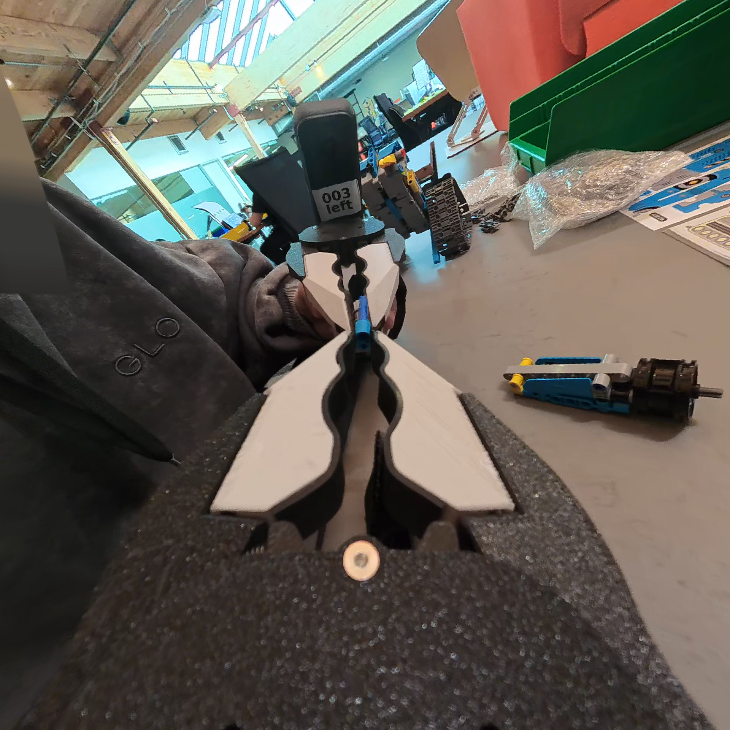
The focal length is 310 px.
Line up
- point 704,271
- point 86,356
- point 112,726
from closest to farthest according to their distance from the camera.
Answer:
point 112,726 < point 704,271 < point 86,356

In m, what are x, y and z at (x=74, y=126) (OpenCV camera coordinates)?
(-4.041, -3.316, 4.264)

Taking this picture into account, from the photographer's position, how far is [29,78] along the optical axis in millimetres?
3578

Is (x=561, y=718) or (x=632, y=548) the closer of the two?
(x=561, y=718)

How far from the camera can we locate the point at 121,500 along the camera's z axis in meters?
0.251

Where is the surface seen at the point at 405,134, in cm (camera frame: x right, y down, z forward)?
(32.4, -183.0, 242.7)

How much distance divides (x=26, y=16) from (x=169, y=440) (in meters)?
5.561

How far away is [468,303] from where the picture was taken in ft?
1.073

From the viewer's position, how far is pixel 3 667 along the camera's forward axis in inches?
7.02

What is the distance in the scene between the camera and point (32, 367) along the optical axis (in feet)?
0.710

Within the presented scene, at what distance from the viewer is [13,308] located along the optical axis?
0.221m

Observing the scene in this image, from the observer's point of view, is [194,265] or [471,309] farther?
[194,265]

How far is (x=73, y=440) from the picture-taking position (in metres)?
0.236

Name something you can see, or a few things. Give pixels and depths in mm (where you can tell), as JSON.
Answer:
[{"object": "green bin", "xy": [632, 99], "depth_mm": 330}, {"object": "tracked model", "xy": [426, 205], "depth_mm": 431}, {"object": "blue pin", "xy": [362, 330]}, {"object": "wheel", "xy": [666, 389], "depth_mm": 147}]

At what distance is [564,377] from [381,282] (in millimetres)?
126

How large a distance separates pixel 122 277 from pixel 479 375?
13.90 inches

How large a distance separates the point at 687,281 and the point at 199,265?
1.598 feet

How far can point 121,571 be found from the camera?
2.11 inches
